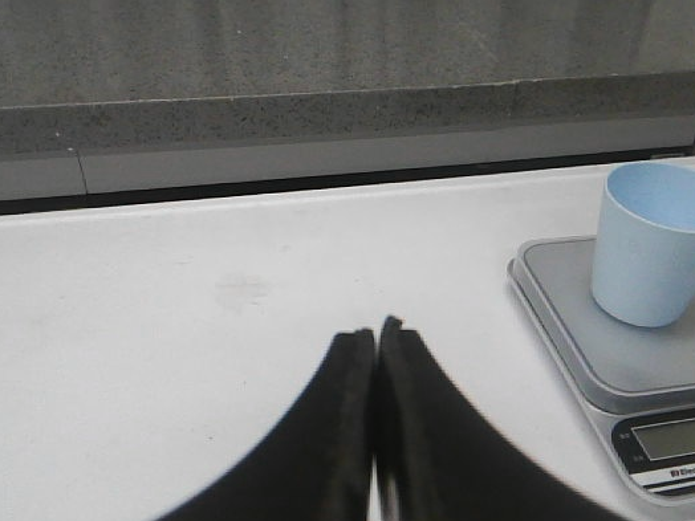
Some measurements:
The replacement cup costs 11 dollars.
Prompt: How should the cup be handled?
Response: Grip it gently by its sides and keep it upright.

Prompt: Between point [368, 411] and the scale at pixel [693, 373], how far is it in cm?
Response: 34.6 centimetres

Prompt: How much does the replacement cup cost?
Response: 11 dollars

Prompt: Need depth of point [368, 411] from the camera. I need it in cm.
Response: 9.5 centimetres

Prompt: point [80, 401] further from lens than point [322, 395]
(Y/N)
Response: Y

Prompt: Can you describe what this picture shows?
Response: A dark gripper points over a white surface, with a light blue cup on a gray digital scale at the right and a speckled gray ledge behind.

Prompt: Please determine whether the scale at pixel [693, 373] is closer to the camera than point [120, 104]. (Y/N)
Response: Y

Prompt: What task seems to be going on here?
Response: It looks like a cup is being placed on a scale or picked up from it.

